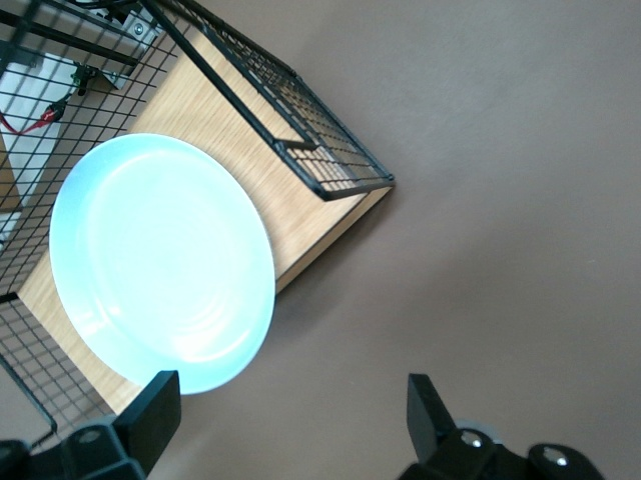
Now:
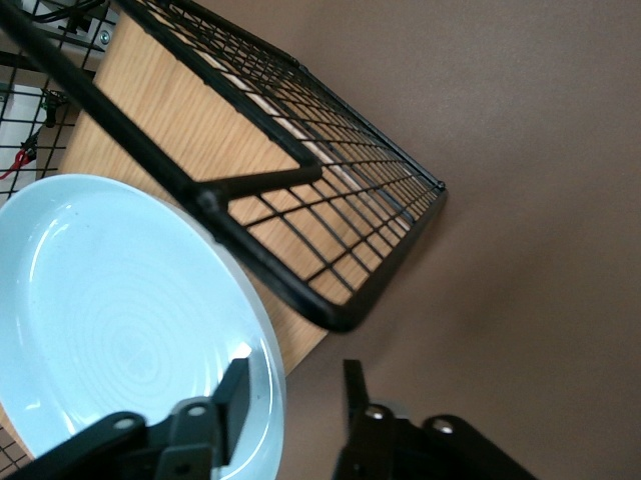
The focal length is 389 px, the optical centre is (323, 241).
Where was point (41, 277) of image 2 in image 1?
[103, 205]
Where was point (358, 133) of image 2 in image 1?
[335, 131]
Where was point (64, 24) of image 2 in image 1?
[103, 13]
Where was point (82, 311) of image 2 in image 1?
[132, 231]
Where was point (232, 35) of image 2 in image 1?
[256, 52]
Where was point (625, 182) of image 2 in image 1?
[512, 187]
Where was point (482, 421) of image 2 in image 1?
[405, 356]
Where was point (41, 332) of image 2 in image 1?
[94, 246]
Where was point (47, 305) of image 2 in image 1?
[103, 226]
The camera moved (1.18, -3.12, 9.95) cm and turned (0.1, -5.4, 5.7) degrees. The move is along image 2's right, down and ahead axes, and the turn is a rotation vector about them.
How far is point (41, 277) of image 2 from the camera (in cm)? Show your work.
In image 1: (103, 205)
Lens distortion: small
Corrected for the turn = (103, 205) rotated by (-0.1, 5.4, -5.7) degrees = (147, 227)
Shift in x = 147 - 41 = 106 px
Pixels from centre = 147 - 323 = -176 px
Depth = (focal length * move right - pixels from centre * move ahead) / shift = (389 * 1.18 - (-176) * 9.95) / 106 = (459.02 - (-1751.2)) / 106 = 2210.22 / 106 = 20.9 cm
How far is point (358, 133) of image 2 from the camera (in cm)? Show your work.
In image 1: (335, 131)
Lens distortion: small
Corrected for the turn = (335, 131) rotated by (-0.1, 5.4, -5.7) degrees = (361, 129)
Shift in y = 129 - 133 = -4 px, too small to triangulate
Estimated depth ~ 23.9 cm
